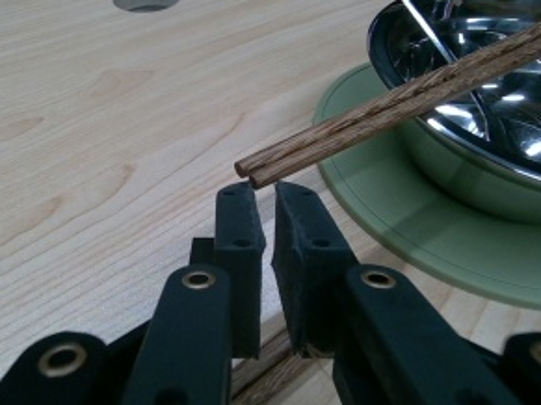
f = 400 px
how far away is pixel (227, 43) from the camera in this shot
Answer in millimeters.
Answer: 254
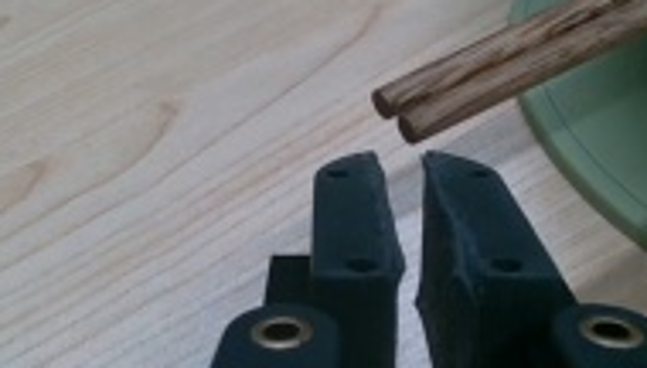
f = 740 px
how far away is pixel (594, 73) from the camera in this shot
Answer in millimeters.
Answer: 182
